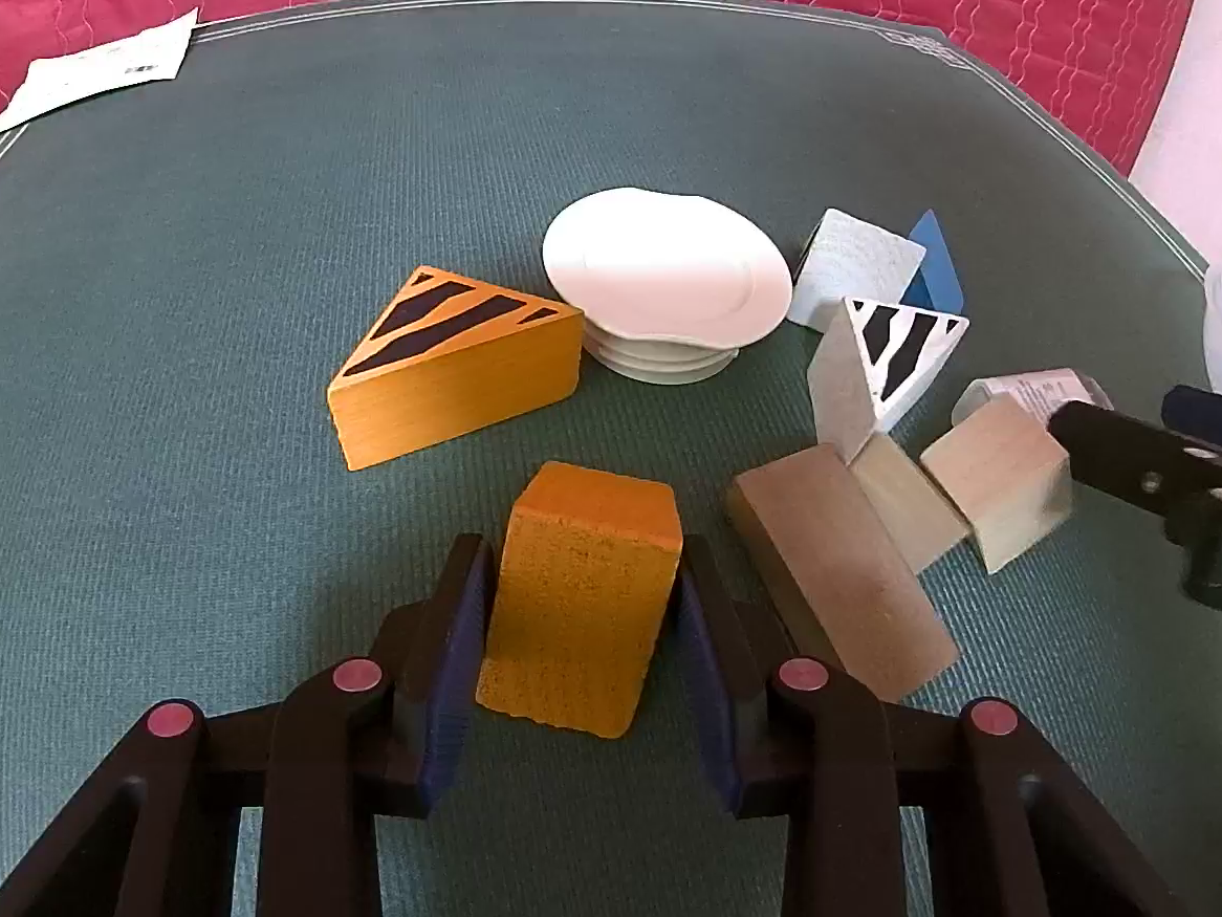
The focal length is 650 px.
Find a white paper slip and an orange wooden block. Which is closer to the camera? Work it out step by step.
White paper slip: at (148, 57), depth ≈ 30.0 cm
Orange wooden block: at (462, 354), depth ≈ 13.1 cm
Comparison: 13.1 < 30.0
Closer to the camera: orange wooden block
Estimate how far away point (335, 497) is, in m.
0.136
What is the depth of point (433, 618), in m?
0.087
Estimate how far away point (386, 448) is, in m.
0.140
